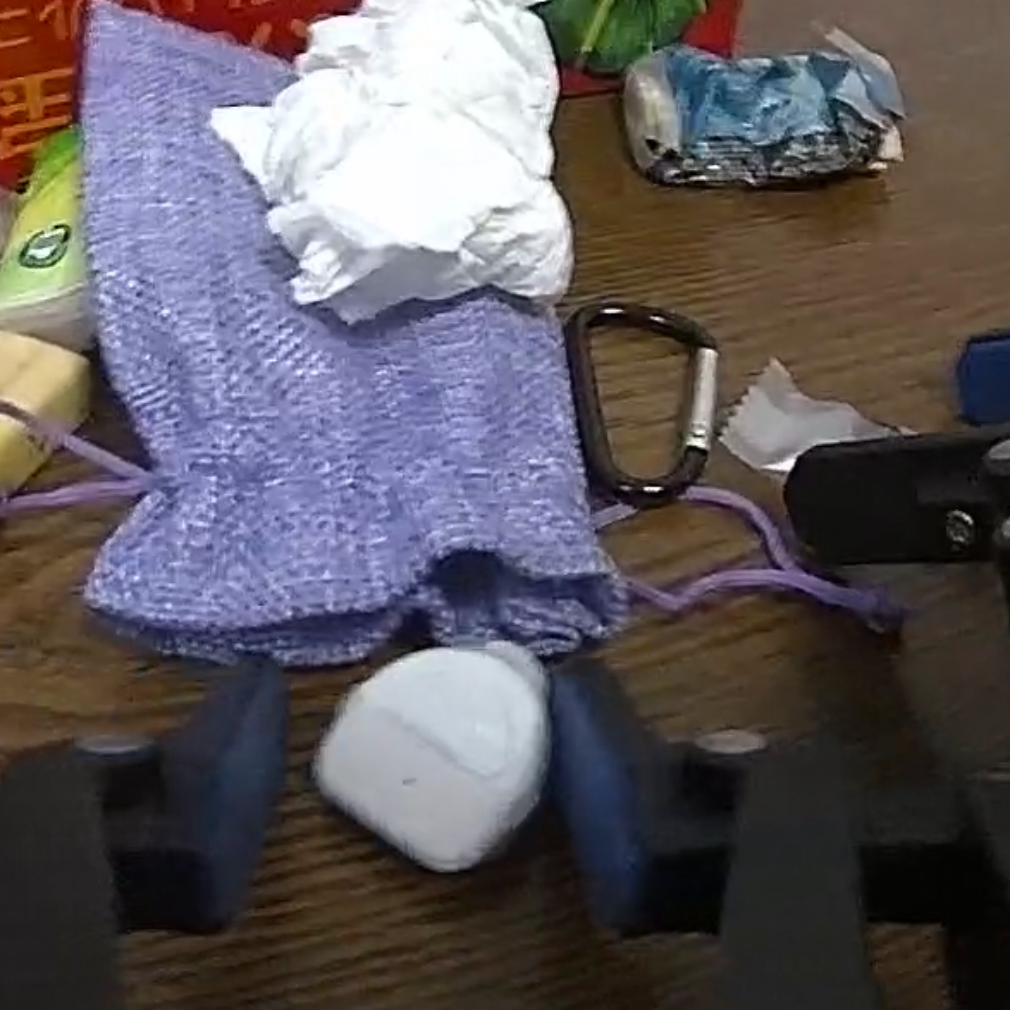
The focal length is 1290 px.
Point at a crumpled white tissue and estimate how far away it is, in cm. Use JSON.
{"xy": [415, 143], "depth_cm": 21.2}
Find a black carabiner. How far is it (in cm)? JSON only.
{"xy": [647, 401], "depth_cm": 23.0}
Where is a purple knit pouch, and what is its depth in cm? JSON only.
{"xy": [312, 410], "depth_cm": 18.8}
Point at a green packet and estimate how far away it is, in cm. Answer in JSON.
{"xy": [45, 255], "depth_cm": 22.7}
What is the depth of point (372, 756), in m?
0.151
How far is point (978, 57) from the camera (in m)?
0.371
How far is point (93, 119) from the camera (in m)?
0.218
